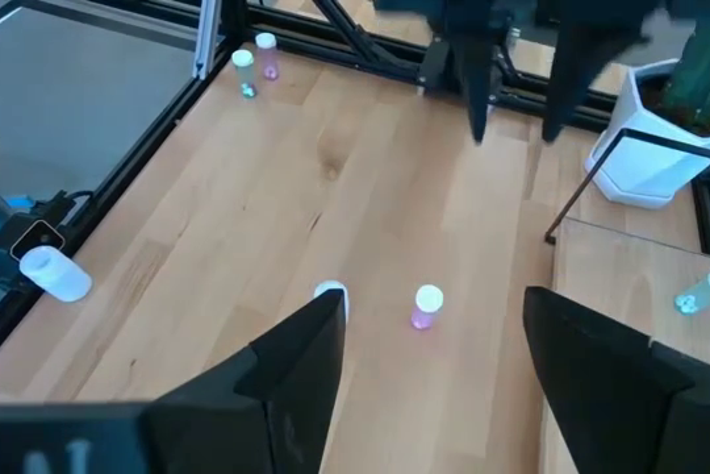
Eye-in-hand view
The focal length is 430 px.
Is the white bottle at (46, 265) still farther away than 110 millimeters along the line the tool tip is pointing? Reply YES or NO.
YES

Sideways adjustment for the white bottle at (46, 265)? Measure in mm. A rough figure will do. Answer in a sentence.
The left/right gap between the gripper fingers and the white bottle at (46, 265) measures 340 millimeters left.

